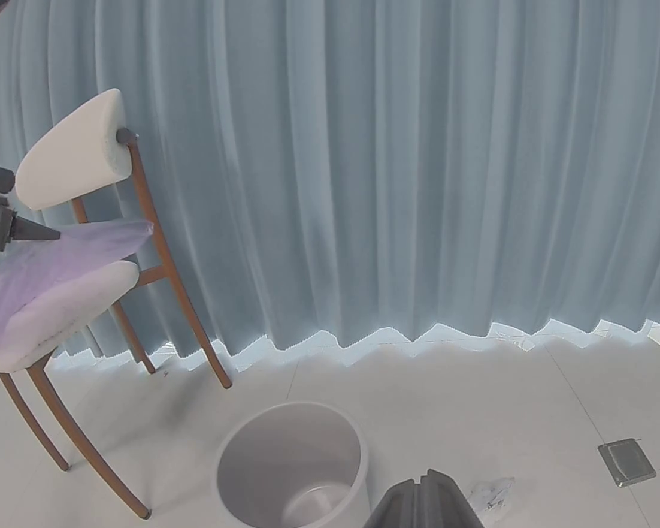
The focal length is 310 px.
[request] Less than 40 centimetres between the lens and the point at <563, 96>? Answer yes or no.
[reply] no
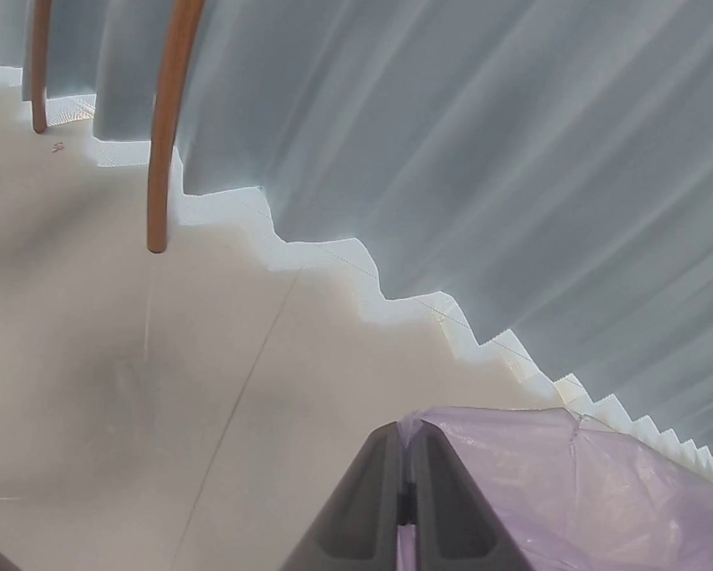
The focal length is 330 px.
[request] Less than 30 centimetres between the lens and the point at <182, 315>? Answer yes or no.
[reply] no
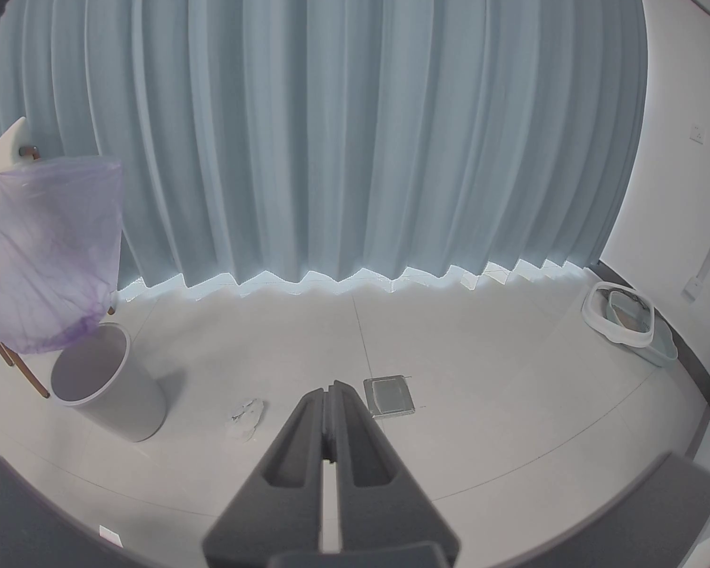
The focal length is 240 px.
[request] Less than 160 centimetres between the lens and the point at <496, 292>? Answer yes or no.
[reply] yes
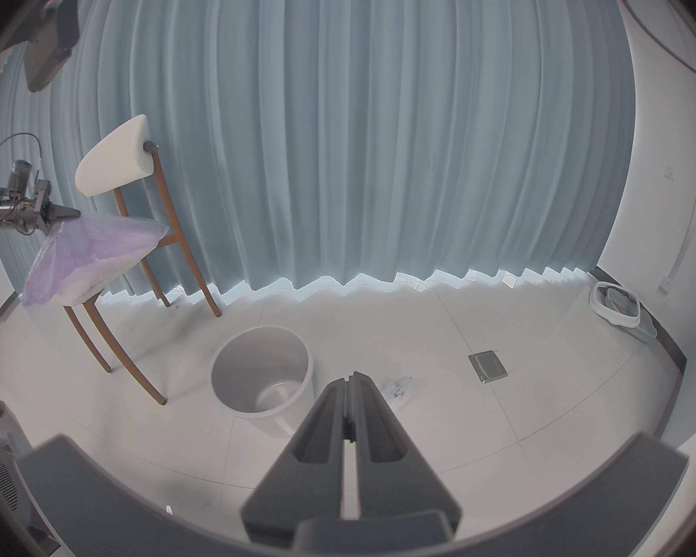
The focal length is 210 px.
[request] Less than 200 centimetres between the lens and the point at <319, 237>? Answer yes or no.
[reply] yes
